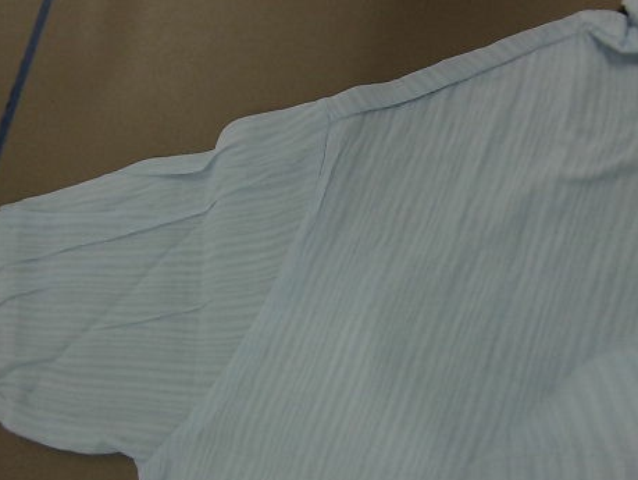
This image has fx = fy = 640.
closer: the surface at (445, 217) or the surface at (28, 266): the surface at (445, 217)
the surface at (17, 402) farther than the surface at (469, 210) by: 8.4 cm
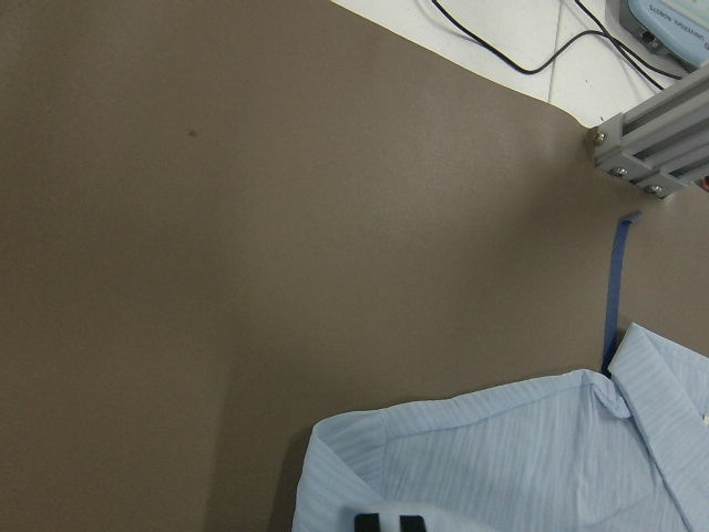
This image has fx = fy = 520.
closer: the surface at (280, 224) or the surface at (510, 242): the surface at (280, 224)
